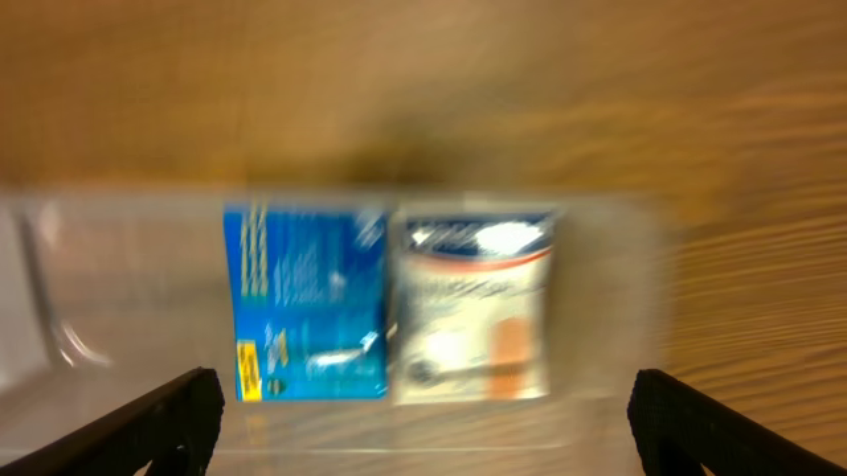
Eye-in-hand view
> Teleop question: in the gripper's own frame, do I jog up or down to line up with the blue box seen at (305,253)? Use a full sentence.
In the gripper frame, pointing straight at the blue box seen at (305,253) requires the gripper to move down.
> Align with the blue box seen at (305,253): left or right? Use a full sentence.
To grasp the blue box, the jaws have to slide left.
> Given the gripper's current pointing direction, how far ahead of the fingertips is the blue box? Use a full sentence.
The approach depth from the fingertips to the blue box is about 123 mm.
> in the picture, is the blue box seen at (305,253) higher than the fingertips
Yes.
